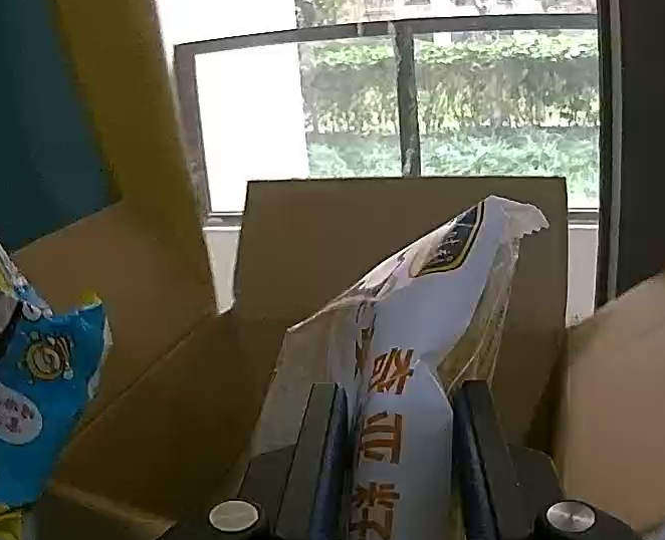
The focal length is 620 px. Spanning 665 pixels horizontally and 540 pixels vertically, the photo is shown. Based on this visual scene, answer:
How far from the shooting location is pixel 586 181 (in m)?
1.755

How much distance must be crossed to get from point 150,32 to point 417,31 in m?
1.485

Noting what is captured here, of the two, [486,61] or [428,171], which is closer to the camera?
[486,61]

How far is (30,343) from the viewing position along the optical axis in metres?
0.200

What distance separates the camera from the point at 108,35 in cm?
38.5

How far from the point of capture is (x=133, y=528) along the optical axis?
26.9 cm

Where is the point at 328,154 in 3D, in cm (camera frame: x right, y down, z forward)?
(-1.4, -36.9, 195.5)

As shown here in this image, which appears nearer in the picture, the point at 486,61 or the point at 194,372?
the point at 194,372

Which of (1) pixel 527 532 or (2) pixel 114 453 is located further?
(2) pixel 114 453

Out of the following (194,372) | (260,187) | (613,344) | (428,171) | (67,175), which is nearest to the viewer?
(613,344)

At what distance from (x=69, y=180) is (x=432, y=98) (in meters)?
1.538

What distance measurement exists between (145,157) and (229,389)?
195 mm

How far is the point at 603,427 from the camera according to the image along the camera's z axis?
10.97 inches

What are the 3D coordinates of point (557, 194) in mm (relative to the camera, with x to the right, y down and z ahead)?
(164, -55, 432)

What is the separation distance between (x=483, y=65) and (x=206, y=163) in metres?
0.989

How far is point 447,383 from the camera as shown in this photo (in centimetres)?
12.1

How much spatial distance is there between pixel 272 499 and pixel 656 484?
0.647ft

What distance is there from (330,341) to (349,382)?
0.014 m

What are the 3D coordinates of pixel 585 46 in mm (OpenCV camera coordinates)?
(721, -644, 1599)

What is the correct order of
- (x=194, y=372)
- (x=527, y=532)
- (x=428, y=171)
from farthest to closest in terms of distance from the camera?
1. (x=428, y=171)
2. (x=194, y=372)
3. (x=527, y=532)

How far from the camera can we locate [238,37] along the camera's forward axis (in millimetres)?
1902

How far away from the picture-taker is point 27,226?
43.2cm

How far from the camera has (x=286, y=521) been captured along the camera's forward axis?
8.1 cm
